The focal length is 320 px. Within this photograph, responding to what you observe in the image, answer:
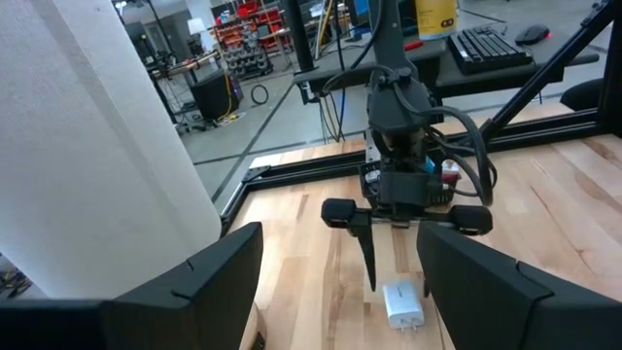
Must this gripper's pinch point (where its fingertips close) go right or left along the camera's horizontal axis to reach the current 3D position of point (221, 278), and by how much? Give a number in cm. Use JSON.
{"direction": "left", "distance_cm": 3.1}

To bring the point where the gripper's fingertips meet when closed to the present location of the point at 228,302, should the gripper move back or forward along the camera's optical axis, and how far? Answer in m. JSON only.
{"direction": "back", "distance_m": 0.035}

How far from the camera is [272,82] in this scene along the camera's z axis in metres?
5.566

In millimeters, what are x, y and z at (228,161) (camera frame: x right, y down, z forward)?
(-902, -169, 3347)

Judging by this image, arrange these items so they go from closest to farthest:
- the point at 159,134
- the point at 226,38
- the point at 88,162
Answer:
the point at 88,162 < the point at 159,134 < the point at 226,38

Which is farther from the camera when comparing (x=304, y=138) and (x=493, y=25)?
(x=304, y=138)

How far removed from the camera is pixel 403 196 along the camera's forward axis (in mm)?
322

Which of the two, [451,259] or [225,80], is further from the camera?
[225,80]

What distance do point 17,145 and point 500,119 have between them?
0.652 meters

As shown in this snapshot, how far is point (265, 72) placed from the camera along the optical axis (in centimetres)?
575.7

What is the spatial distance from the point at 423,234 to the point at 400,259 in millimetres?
367

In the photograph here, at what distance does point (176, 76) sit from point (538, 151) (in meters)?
5.273

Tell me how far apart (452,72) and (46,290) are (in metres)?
0.945

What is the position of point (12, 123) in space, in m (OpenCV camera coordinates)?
(-0.168, -0.030, 0.174)

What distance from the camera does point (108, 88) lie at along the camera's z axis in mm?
201

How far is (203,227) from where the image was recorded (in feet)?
0.955

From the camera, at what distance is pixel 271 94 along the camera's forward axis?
16.756ft

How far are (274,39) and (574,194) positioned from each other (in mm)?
5937

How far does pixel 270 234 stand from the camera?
0.577m

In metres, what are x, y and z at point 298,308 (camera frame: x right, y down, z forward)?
(-0.020, 0.175, 0.420)

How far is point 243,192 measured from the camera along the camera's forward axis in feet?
2.348

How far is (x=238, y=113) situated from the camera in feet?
15.987

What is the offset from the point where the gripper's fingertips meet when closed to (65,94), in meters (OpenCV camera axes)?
(-0.156, -0.068, 0.074)

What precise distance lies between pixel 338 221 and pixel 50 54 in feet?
1.005

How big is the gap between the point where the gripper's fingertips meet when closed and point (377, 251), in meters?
0.382

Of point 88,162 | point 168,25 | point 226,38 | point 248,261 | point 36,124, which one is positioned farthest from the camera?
point 226,38
